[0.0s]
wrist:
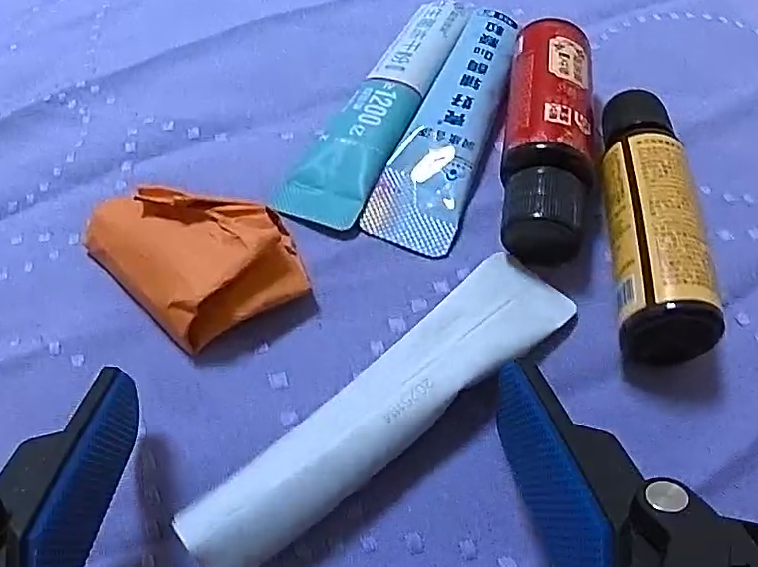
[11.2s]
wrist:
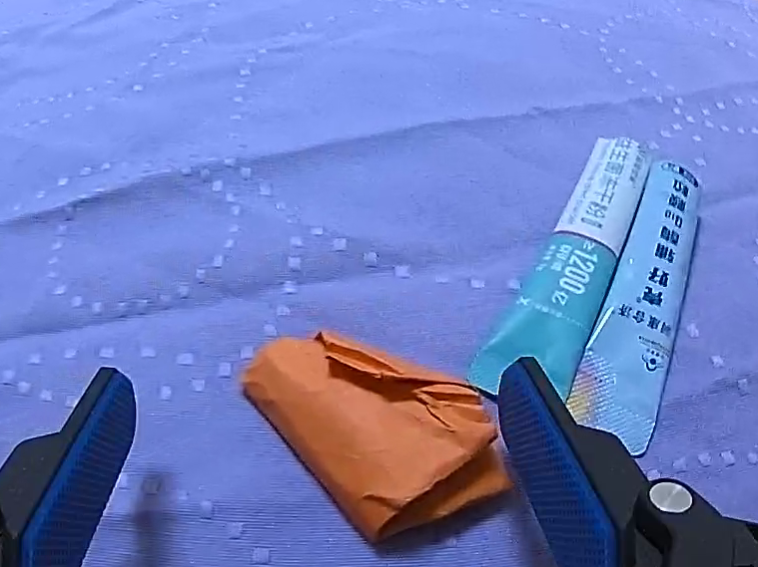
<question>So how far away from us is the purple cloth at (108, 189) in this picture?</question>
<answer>184 mm</answer>
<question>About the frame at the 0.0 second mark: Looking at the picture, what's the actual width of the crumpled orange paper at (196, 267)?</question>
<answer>40 mm</answer>
